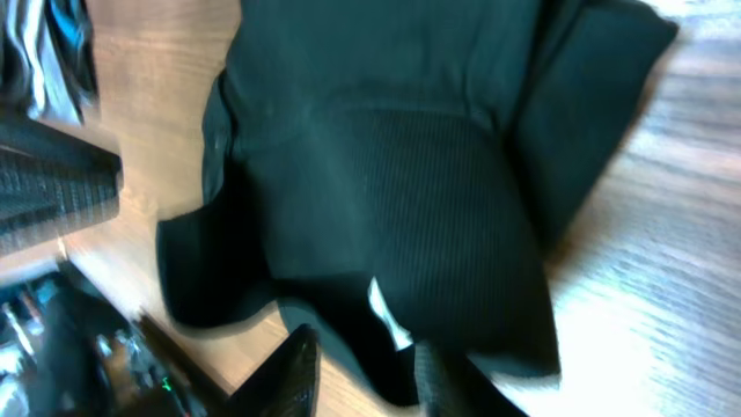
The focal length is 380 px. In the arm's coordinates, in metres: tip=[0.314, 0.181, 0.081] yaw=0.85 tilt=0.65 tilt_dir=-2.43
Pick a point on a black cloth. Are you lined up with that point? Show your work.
Black cloth: at (418, 119)
Spot straight below the gripper: (428, 289)
Error right in the picture ≈ -0.024 m
Error up in the picture ≈ 0.048 m
Picture right, in the arm's axes = (cos(yaw), sin(yaw)) = (cos(0.85), sin(0.85)) = (0.660, 0.751)
Picture up, in the arm's axes = (-sin(yaw), cos(yaw)) = (-0.751, 0.660)
Move = error right * picture right + error up * picture up = -0.024 * (0.660, 0.751) + 0.048 * (-0.751, 0.660) = (-0.052, 0.014) m
Goal = tip + move = (0.314, 0.181) + (-0.052, 0.014) = (0.262, 0.195) m
Distance to move = sqrt((-0.052)^2 + 0.014^2) = 0.054 m
Lined up (within 0.02 m)? 0.054 >= 0.02, so no
